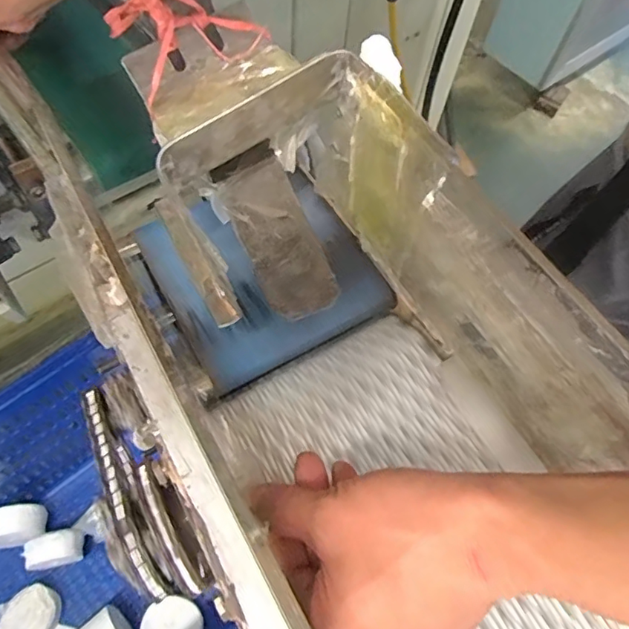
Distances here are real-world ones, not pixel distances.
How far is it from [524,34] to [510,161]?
35.0cm

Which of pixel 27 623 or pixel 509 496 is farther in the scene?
pixel 27 623

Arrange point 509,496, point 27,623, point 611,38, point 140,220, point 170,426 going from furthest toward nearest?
point 611,38 → point 27,623 → point 140,220 → point 170,426 → point 509,496

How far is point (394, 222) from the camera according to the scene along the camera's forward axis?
0.311 metres

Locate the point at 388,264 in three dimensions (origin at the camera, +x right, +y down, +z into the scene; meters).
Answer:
(0.048, -0.033, 0.341)

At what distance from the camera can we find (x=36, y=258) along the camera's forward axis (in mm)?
715

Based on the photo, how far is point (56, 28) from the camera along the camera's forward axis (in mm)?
456

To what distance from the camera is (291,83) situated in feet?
0.952

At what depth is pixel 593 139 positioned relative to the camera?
62.65 inches

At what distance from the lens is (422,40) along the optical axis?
0.875m

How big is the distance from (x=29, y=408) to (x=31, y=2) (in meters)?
0.616

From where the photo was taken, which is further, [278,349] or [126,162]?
[126,162]

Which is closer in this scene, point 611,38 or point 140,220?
point 140,220

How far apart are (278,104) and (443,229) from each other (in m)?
0.118

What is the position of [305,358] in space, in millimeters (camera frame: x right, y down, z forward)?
(-6, 30, 369)

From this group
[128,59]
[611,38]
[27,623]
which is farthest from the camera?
[611,38]

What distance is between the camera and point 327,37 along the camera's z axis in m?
0.727

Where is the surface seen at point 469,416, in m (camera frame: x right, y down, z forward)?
(0.097, 0.063, 0.329)

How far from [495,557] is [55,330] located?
828 mm

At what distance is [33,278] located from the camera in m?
0.727

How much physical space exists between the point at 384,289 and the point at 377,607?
8.68 inches

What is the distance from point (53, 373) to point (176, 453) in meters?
0.639

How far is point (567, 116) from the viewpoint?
161.1 centimetres
